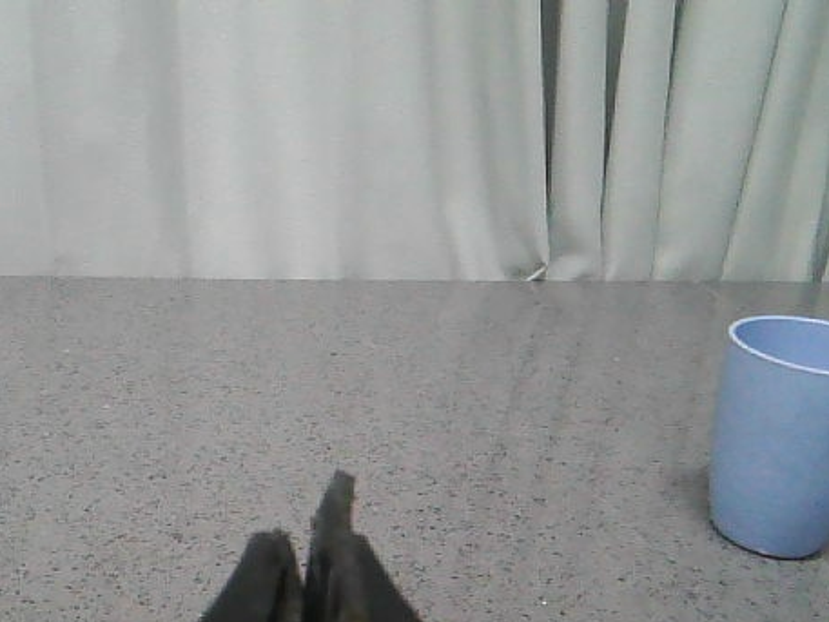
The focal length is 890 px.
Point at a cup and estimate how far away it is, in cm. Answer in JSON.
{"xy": [806, 412], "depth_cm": 40.2}
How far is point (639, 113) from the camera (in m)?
0.806
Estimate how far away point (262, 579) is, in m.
0.106
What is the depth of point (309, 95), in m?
0.777
